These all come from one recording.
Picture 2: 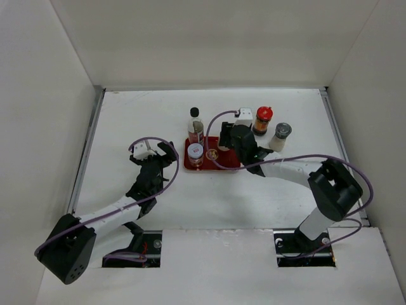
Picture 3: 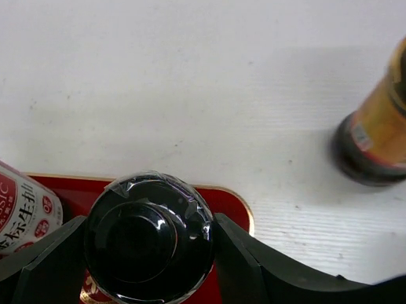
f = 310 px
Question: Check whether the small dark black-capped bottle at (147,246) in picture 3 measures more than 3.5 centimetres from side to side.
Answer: yep

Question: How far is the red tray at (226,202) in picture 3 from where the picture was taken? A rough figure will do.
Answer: ~26 centimetres

